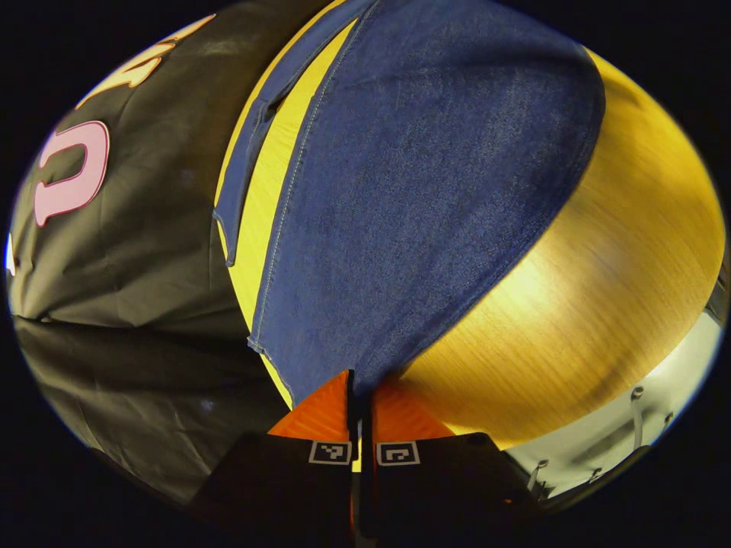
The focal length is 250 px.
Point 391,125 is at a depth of 4.1 in.
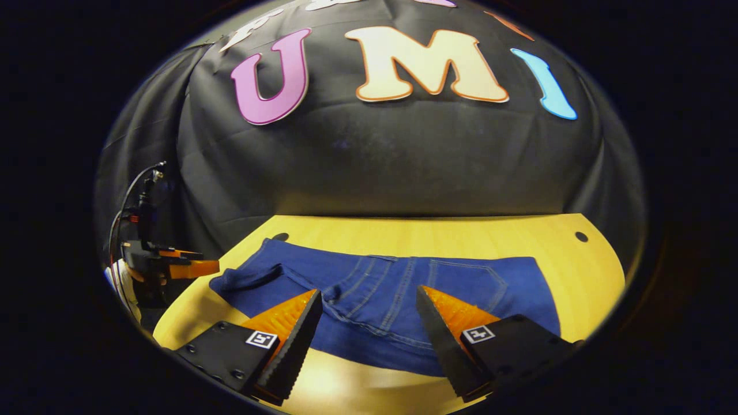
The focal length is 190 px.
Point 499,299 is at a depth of 7.2 in.
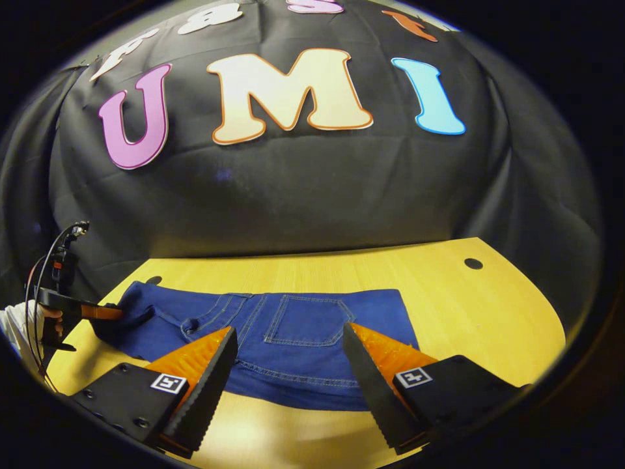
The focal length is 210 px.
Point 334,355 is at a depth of 9.0 in.
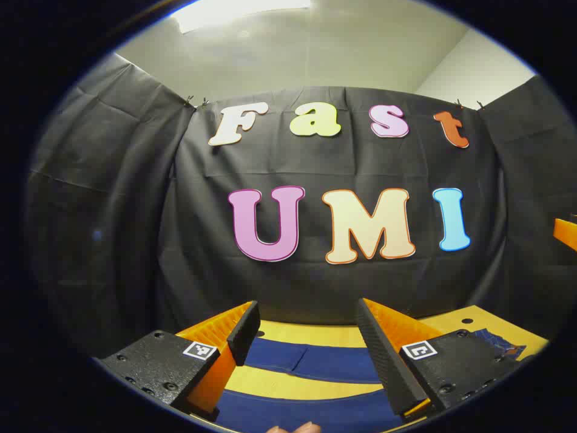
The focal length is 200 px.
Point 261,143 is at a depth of 28.0 in.
